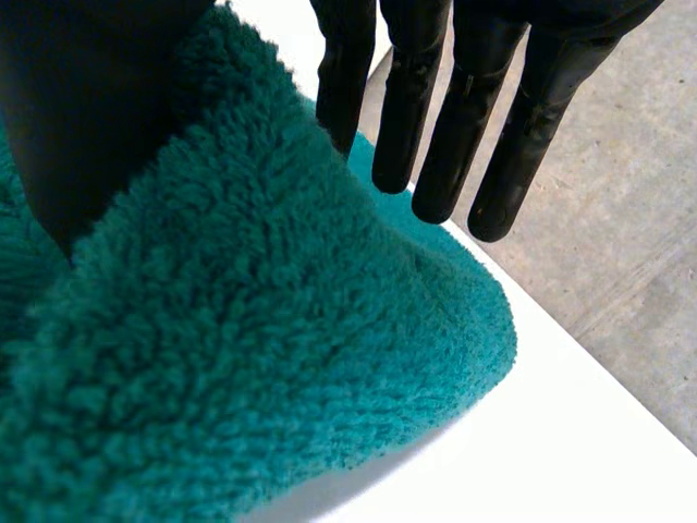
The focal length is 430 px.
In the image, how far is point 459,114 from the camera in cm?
12.7

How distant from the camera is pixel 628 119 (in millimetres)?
556

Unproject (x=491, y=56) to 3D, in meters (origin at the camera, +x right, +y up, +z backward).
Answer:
(0.039, 0.053, -0.113)

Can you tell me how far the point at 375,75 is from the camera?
0.817 meters

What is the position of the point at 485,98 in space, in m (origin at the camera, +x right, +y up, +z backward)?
(0.041, 0.046, -0.124)

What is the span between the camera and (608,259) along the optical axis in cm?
55.1

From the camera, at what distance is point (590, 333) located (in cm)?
55.3

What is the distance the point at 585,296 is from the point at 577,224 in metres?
0.097

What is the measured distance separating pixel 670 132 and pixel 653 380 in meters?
0.305

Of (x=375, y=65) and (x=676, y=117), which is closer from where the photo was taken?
(x=676, y=117)

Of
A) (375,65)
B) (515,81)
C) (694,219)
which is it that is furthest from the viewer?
(375,65)

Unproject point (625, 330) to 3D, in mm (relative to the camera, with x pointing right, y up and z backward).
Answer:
(351, -91, -531)

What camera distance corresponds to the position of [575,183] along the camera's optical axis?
0.586 metres

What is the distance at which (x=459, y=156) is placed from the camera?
13.4cm

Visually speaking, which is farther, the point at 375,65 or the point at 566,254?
the point at 375,65

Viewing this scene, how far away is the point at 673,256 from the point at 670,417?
0.189 m

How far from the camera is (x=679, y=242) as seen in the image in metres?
0.509

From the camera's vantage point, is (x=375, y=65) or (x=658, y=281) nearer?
(x=658, y=281)

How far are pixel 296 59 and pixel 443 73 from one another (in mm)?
251

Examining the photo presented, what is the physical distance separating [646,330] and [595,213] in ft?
0.526

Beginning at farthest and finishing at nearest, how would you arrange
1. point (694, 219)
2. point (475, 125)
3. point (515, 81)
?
point (515, 81) > point (694, 219) > point (475, 125)

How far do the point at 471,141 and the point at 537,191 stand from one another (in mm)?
544

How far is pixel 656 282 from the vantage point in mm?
518
